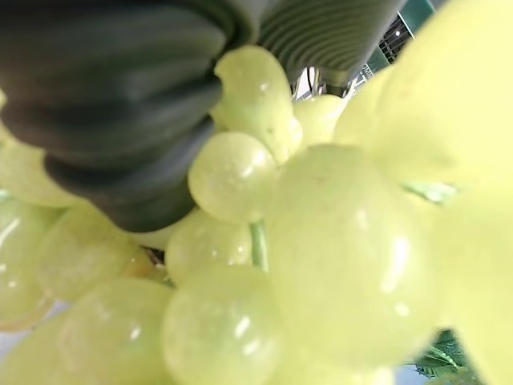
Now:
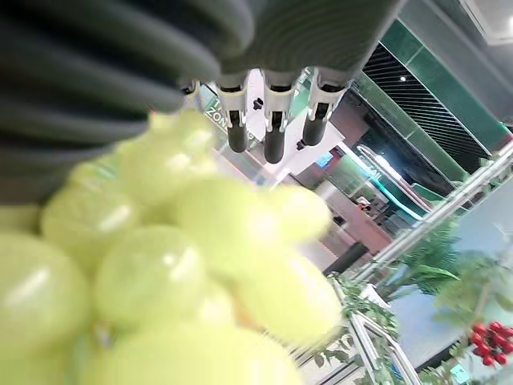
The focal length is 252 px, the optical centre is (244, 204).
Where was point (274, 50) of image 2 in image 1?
moved
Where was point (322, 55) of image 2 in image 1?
on the gripper
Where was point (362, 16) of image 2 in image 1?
on the gripper
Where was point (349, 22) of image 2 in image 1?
on the gripper
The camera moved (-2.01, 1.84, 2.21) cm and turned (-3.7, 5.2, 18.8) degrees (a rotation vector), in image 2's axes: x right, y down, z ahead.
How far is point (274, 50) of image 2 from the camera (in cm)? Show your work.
Same point in image 1: it moved, so can't triangulate
Estimated depth ≈ 7.5 cm
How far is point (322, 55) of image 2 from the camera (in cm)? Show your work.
Same point in image 1: it moves with the camera, so can't triangulate
Estimated depth ≈ 7.8 cm
